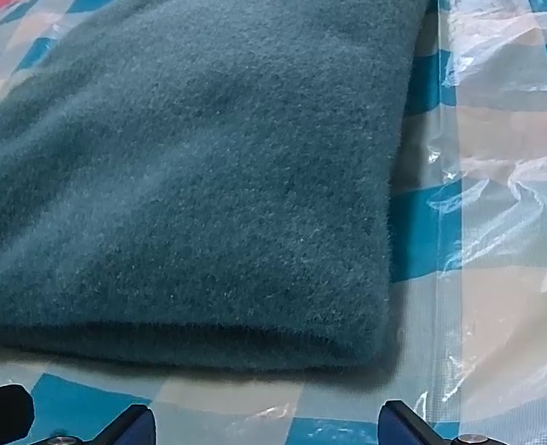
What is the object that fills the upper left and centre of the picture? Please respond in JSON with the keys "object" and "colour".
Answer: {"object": "folded fabric", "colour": "dark teal"}
farther from camera: the surface at 515,40 or the surface at 142,298?
Answer: The surface at 515,40, it's more distant.
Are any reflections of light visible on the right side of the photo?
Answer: Yes, bright glare on the shiny plastic.
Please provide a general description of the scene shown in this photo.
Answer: A folded, dark teal fabric item with a soft, fuzzy texture lies on a surface covered by a shiny plastic sheet patterned in blue, white and beige. Dark parts, apparently belonging to the gripper, are visible along the bottom edge of the photo.
What's the distance between the teal cloth at 178,163 and the surface at 219,104? I need it in metres. A rough figure will do.
Answer: Somewhere around 0.03 metres.
